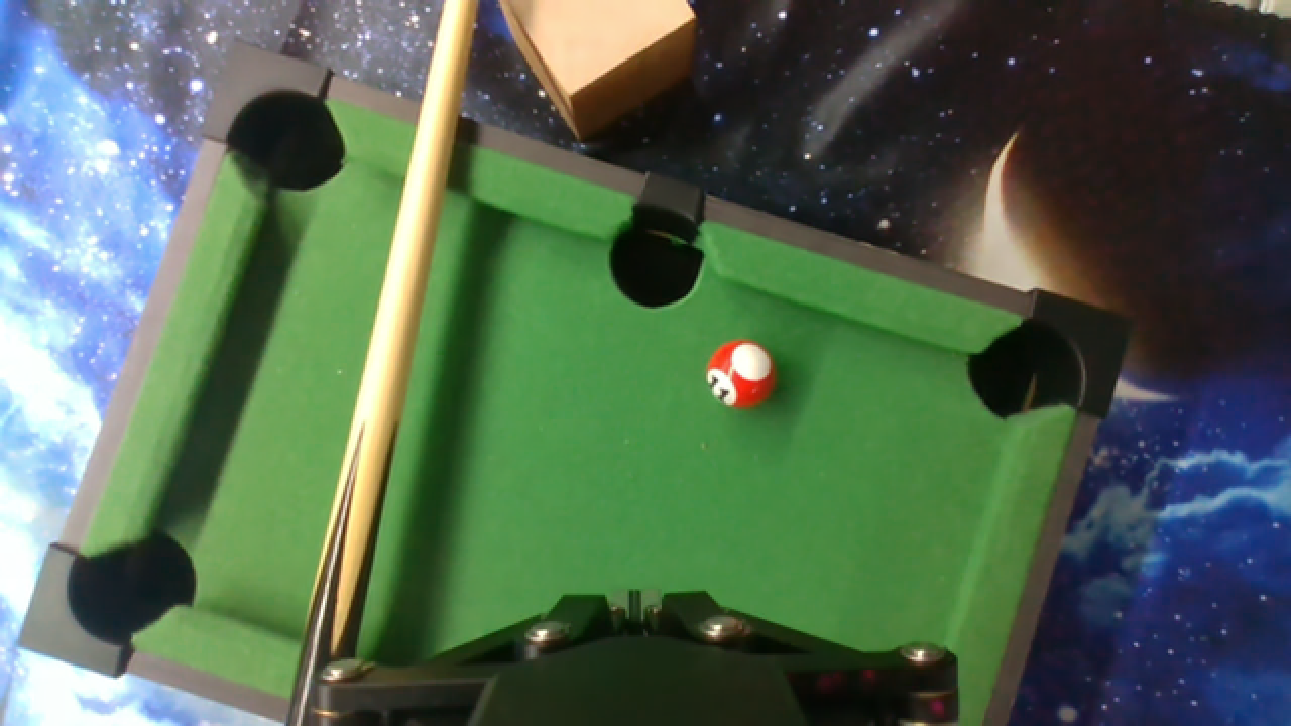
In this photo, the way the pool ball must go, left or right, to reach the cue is left.
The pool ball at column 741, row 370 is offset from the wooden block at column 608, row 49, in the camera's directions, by 5 cm right, 12 cm down and 2 cm back.
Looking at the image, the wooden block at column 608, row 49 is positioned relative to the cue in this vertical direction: up.
